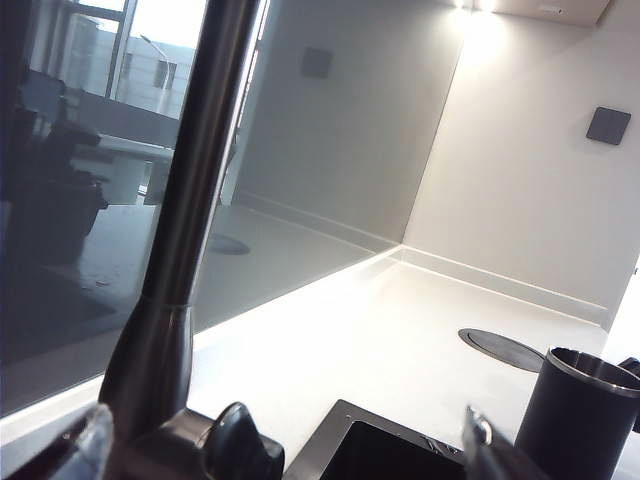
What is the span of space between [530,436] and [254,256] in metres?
0.322

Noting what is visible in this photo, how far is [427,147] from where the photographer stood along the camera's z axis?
50.70 inches

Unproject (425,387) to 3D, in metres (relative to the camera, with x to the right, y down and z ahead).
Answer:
(0.120, 0.181, 0.562)

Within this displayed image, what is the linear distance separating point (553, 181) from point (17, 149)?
1.305 meters

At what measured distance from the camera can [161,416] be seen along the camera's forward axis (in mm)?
213

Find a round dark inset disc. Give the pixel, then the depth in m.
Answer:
(500,350), 0.772 m

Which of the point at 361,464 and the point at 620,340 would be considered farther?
the point at 620,340

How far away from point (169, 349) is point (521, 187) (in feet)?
4.120

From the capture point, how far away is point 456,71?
1.316 metres

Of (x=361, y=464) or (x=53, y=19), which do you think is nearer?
(x=53, y=19)

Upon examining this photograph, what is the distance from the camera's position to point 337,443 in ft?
1.267

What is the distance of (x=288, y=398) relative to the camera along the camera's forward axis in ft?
1.481

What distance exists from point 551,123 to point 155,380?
1.307m

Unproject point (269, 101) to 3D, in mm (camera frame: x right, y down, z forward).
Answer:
(-56, -133, 434)

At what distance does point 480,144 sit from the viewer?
1.311 m

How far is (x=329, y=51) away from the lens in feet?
1.733

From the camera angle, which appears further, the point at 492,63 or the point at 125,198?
the point at 492,63

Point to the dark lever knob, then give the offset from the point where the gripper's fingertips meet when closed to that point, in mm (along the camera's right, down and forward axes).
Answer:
(241, 444), offset (-20, 31, 60)

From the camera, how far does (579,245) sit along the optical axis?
125.2 cm
